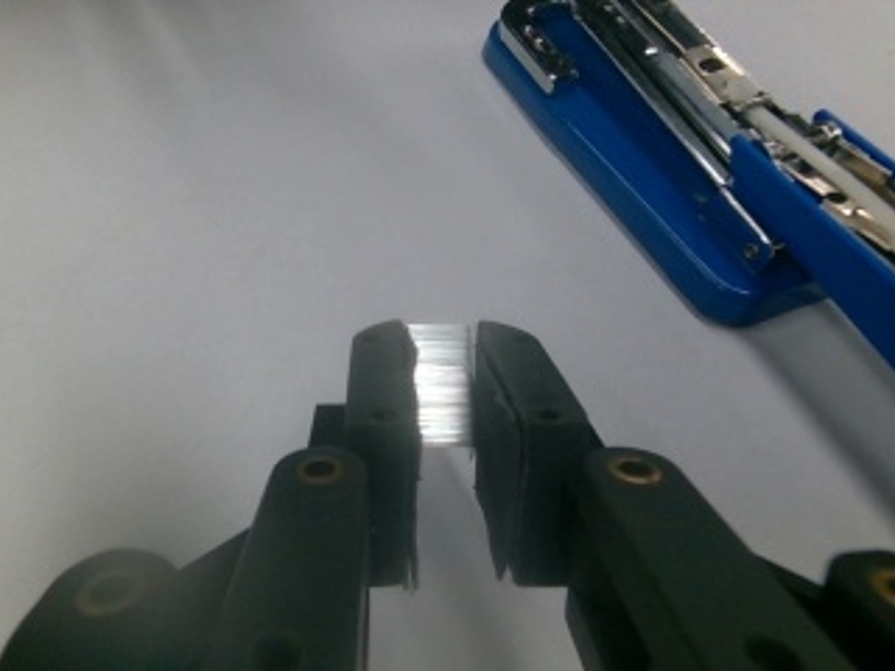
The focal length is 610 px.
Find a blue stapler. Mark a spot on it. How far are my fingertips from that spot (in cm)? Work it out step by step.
Where the fingertips would meet: pixel (432, 381), depth ≈ 11.2 cm
Blue stapler: pixel (776, 213), depth ≈ 13.4 cm
Ahead = object depth − fingertip depth = 13.4 − 11.2 = 2.2 cm
Right of the fingertips ≈ 7.8 cm
Down from the fingertips ≈ -3.6 cm
Total distance = √(ahead² + right² + down²) = √(2.2² + 7.8² + (-3.6)²) = 8.9 cm
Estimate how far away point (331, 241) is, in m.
0.169
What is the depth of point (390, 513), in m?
0.077
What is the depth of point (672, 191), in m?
0.157
